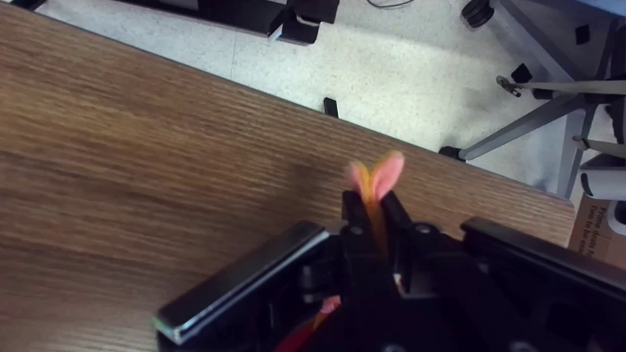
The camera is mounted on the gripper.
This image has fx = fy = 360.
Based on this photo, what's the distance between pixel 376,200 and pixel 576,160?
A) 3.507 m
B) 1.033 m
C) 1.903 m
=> B) 1.033 m
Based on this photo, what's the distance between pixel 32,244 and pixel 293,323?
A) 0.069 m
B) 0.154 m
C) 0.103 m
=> B) 0.154 m
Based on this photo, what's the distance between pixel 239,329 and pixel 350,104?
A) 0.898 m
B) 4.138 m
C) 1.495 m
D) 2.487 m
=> A) 0.898 m
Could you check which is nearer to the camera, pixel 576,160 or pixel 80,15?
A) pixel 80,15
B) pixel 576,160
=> A) pixel 80,15
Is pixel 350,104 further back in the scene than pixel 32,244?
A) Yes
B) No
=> A) Yes
